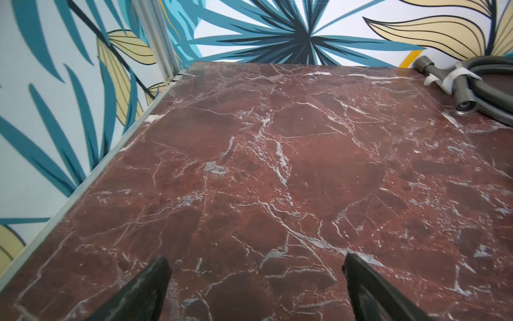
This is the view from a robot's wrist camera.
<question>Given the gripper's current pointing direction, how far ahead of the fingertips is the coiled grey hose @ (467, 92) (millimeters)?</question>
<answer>204</answer>
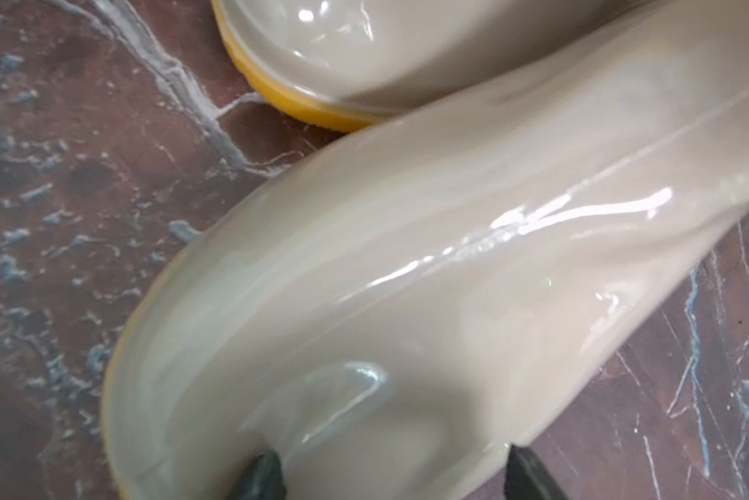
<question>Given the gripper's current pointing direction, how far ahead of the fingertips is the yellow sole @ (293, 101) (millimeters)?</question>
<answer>66</answer>
